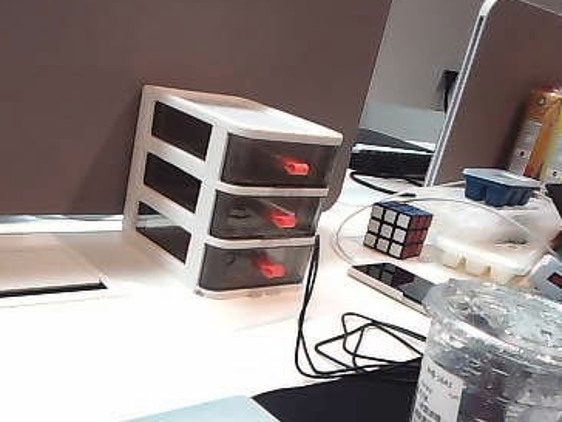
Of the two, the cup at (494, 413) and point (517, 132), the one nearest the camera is the cup at (494, 413).
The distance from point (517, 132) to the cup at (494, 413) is 34.2 inches.
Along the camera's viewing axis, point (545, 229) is 38.5 inches out.
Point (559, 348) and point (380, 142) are 56.9 inches apart.
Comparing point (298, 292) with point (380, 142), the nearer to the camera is point (298, 292).
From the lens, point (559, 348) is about 13.3 inches away.
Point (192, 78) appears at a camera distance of 28.3 inches.
